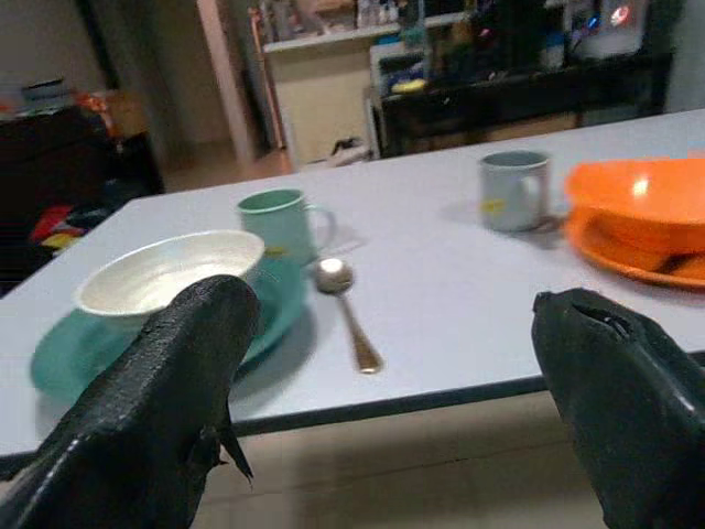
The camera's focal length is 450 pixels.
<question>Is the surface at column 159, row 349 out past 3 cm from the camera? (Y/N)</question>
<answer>Y</answer>
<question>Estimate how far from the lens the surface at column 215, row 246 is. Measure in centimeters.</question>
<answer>about 44.9 cm</answer>
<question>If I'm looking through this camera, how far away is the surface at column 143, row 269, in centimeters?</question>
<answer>about 43.3 cm</answer>
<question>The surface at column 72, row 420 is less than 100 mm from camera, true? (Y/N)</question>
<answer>Y</answer>
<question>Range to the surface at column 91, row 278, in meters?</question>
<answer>about 0.404 m</answer>
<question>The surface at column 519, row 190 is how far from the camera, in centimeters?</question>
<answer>about 48.4 cm</answer>
